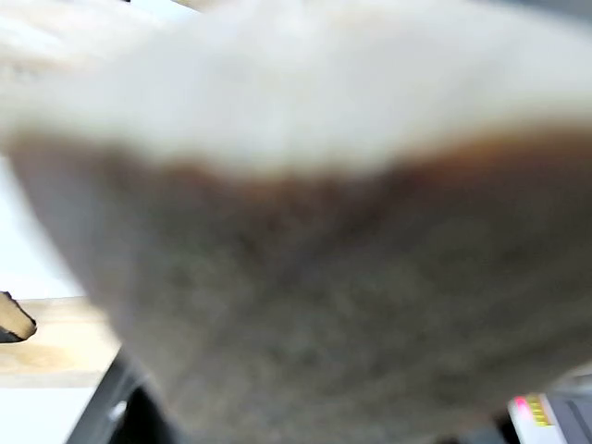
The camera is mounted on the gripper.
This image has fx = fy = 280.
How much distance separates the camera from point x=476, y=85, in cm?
10.2 centimeters

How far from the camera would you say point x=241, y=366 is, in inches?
3.0 inches

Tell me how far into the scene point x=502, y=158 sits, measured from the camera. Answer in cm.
8.7 centimeters

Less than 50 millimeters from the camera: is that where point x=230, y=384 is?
no

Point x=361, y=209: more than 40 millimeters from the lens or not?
yes

